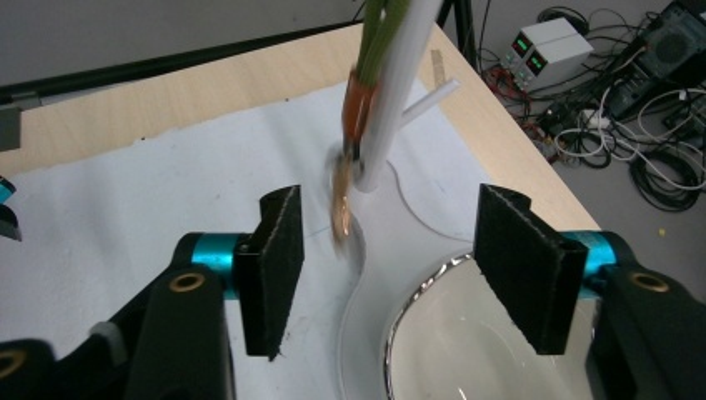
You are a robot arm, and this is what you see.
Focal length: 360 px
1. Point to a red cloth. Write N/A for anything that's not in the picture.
N/A
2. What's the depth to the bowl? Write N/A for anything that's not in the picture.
24.0cm
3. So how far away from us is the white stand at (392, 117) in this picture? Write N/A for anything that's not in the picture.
20.2cm
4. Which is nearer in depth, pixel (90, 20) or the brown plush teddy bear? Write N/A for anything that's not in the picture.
N/A
